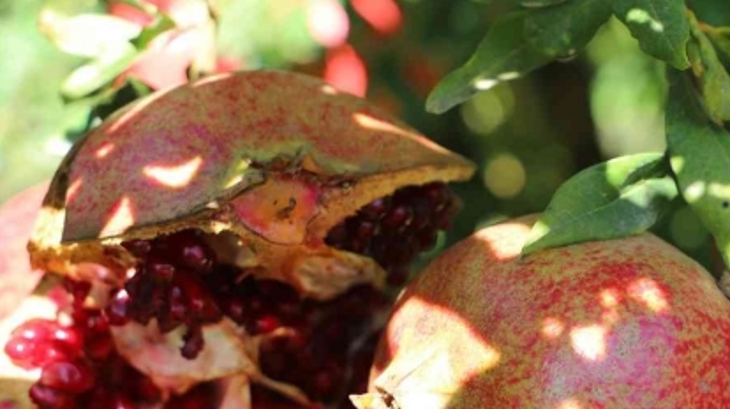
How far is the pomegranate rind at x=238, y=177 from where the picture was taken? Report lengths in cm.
Approximately 38.0 centimetres.
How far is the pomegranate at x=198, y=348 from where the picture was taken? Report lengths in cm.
Approximately 41.2 centimetres.
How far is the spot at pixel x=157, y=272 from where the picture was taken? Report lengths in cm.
Approximately 39.9 centimetres.
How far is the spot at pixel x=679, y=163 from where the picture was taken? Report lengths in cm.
Approximately 37.7 centimetres.
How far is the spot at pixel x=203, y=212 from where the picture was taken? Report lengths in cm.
Approximately 38.1 centimetres.
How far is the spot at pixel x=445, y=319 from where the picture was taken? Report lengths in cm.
Approximately 36.8 centimetres.
